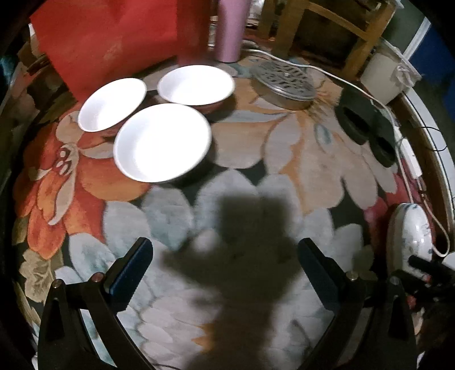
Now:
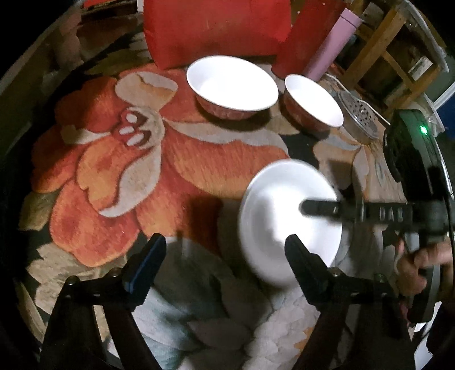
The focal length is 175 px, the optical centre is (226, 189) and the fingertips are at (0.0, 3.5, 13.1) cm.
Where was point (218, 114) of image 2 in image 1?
[108, 134]
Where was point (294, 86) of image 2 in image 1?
[169, 83]
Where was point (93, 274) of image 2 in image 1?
[48, 265]
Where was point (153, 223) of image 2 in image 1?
[71, 225]
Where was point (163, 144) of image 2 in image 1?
[76, 168]
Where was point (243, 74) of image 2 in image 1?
[119, 93]
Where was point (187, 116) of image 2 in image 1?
[93, 141]
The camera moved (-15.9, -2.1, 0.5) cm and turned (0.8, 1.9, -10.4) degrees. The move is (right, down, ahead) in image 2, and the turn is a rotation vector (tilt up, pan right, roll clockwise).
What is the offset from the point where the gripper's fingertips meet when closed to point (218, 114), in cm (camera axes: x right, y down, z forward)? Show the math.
In image 1: (108, 134)
Lens distortion: too large to triangulate
Depth: about 18.8 cm
Right of the camera: about -1.0 cm
Down from the camera: about -8.6 cm
Offset = (right, down, depth) - fingertips = (-1.0, -8.6, 18.8) - (0.0, 3.5, 13.1) = (-1.0, -12.1, 5.7) cm
Between the fingers? no
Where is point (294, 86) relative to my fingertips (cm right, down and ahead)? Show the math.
In image 1: (169, 83)
Lens distortion: too large to triangulate
Depth: about 23.1 cm
Right of the camera: about 10.8 cm
Down from the camera: about -16.5 cm
Offset = (right, down, depth) - fingertips = (10.8, -16.5, 23.1) - (0.0, 3.5, 13.1) = (10.8, -20.0, 10.0) cm
Between the fingers? no
